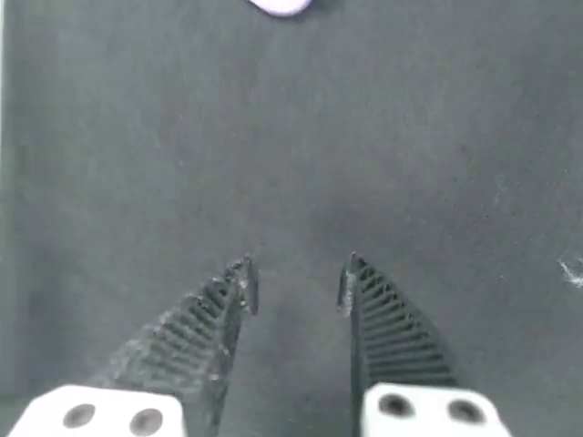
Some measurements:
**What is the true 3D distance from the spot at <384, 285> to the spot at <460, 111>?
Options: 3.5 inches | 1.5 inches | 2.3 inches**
3.5 inches

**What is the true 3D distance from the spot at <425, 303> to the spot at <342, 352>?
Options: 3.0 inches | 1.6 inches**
1.6 inches

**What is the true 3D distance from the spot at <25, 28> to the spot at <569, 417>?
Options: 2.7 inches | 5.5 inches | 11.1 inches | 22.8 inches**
11.1 inches

